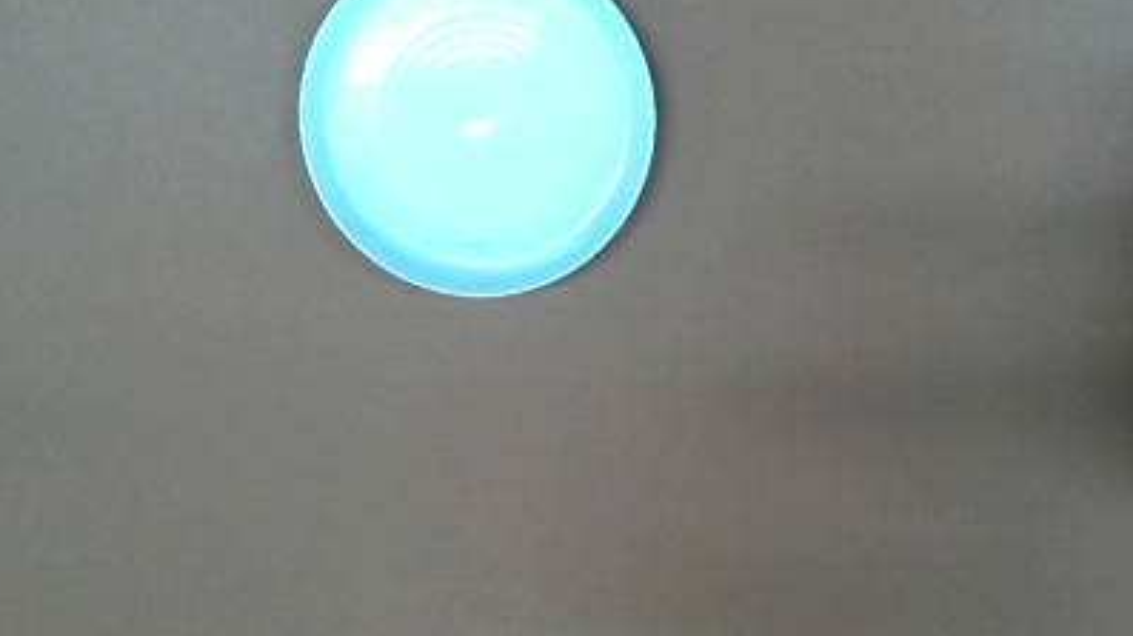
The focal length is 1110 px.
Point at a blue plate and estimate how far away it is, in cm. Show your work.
Location: (475, 89)
Endpoints: (301, 116), (654, 116)
Size in pixels = 654 - 301 = 353 px
Physical size ~ 18.6 cm
Depth = focal length * physical size / size in pixels = 1110 * 18.6 / 353 = 58.5 cm
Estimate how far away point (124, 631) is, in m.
0.647
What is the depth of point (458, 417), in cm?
62.2
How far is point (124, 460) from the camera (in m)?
0.629
